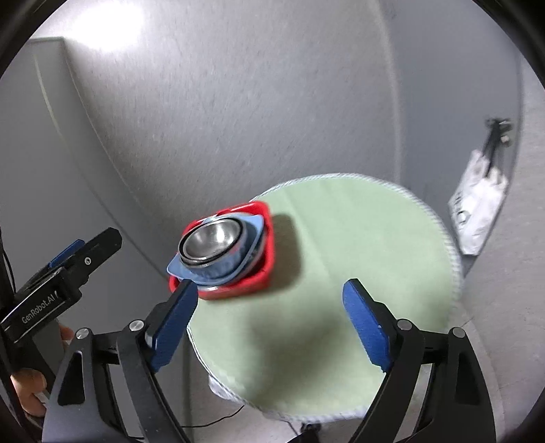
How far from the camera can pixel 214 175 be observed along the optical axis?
127.5cm

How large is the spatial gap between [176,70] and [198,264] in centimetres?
108.3

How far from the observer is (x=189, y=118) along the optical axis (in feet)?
3.37

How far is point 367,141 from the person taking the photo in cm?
132.1

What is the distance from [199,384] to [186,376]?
0.10m

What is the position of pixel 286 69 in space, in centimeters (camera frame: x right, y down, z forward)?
(8.3, -84.0, 96.2)

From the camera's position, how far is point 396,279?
285 millimetres

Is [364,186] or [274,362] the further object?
[364,186]

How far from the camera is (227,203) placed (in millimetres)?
1419

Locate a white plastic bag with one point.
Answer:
(480, 201)

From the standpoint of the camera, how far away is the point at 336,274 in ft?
1.09

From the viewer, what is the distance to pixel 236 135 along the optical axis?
3.774 ft

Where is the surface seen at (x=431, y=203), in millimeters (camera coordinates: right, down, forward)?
(1139, -139, 1222)

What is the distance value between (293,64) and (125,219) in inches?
52.94

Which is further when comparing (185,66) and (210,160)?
(210,160)

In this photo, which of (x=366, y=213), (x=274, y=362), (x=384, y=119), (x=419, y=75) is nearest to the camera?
(x=274, y=362)

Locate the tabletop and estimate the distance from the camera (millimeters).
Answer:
(319, 278), 336 millimeters

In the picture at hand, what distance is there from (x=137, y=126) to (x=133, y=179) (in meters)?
0.35

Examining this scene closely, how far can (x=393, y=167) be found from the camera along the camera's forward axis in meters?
1.49
